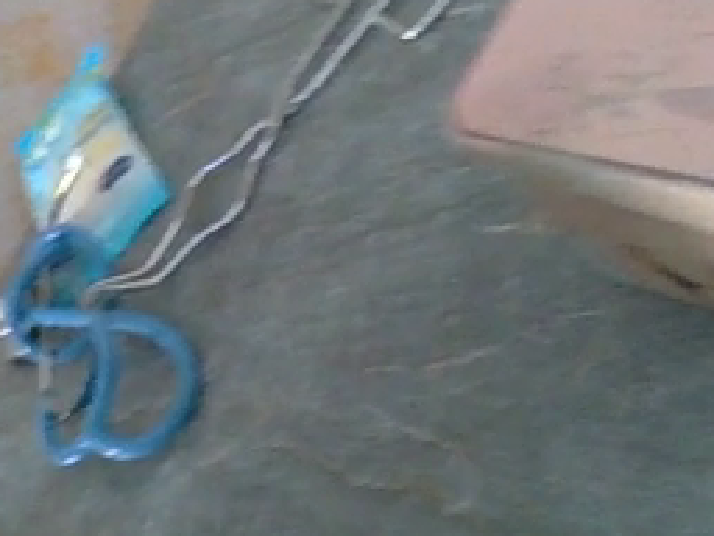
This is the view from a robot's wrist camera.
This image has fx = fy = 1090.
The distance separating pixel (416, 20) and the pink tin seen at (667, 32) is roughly 0.230 meters.
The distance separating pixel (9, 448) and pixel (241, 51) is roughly 0.244 meters.
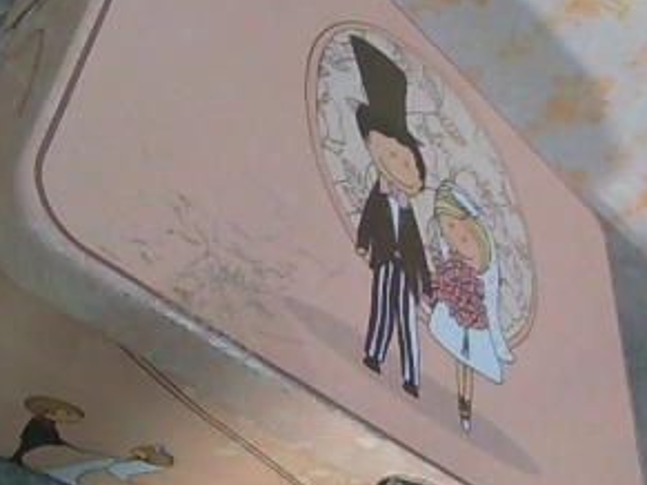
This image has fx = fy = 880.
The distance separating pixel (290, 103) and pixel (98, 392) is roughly 0.090 meters.
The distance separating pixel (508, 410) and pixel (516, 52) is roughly 0.385 meters.
